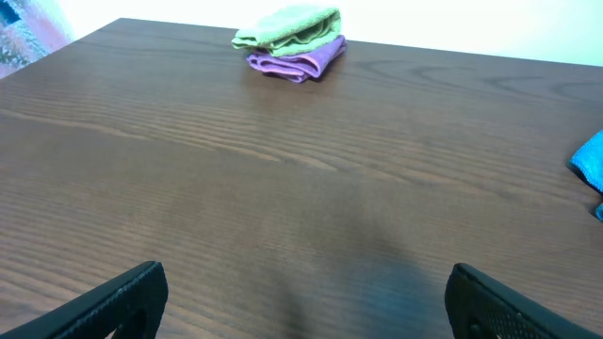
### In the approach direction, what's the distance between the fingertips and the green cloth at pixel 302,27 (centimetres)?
roughly 41.4 centimetres

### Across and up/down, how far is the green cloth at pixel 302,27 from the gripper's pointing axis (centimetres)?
left by 0.2 centimetres, then up by 6.3 centimetres

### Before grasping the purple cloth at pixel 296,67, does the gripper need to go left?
yes

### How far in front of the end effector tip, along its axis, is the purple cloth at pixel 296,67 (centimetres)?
roughly 38.9 centimetres

